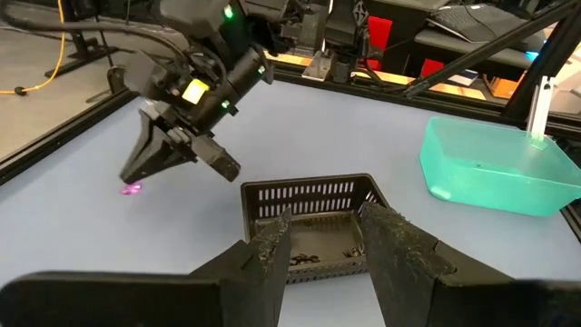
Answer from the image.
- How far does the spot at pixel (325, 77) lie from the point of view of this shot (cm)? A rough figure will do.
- 65 centimetres.
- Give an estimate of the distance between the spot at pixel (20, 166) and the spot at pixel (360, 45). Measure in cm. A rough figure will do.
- Close to 57 centimetres.
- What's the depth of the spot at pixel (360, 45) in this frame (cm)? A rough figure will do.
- The camera is 57 centimetres from the spot at pixel (360, 45).
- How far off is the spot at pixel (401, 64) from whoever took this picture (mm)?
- Close to 929 millimetres.
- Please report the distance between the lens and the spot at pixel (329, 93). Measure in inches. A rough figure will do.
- It's roughly 25 inches from the lens.
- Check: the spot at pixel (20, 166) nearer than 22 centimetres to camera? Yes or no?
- no
